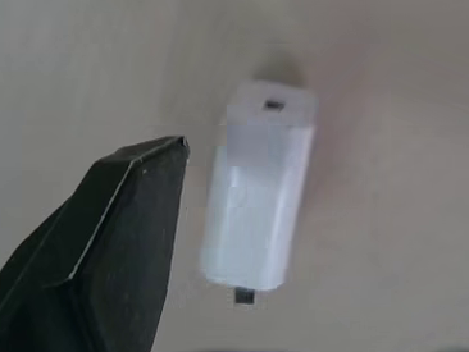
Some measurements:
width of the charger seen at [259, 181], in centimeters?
around 2.4 centimeters
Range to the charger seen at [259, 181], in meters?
around 0.128 meters
